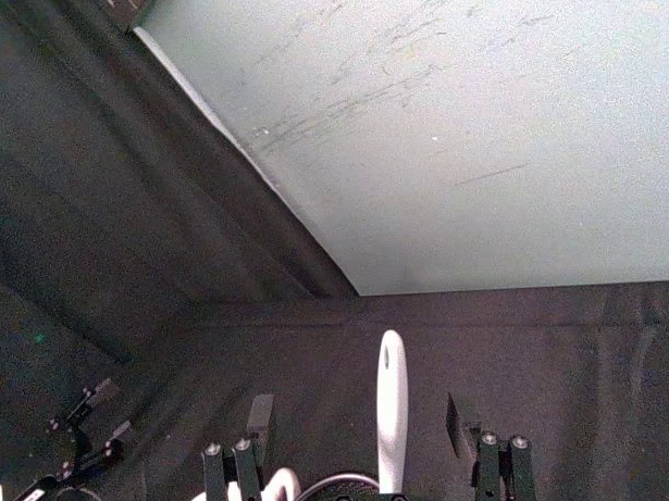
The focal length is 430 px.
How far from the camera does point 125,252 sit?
0.885 m

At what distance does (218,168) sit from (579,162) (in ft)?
2.202

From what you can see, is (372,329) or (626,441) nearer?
(626,441)

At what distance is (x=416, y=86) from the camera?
631mm

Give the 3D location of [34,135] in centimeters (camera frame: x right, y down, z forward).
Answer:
(-55.1, -21.2, 77.6)

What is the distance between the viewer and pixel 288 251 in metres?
1.005

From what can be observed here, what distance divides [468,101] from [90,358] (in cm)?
84.7

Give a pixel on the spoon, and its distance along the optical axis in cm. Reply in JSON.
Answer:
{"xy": [392, 412], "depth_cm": 16.4}

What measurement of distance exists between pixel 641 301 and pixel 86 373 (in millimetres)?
930

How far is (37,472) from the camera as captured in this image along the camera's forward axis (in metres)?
0.431

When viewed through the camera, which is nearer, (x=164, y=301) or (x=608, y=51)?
(x=608, y=51)

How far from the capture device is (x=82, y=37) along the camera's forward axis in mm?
785

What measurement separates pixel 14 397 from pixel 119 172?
463mm

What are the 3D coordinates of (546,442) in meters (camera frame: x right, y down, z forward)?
(0.139, 0.126, 0.280)

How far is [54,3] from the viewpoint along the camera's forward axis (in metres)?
0.761

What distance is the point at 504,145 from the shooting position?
2.068 ft

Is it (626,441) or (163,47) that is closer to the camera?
(626,441)

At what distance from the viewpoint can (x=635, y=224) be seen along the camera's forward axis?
24.42 inches
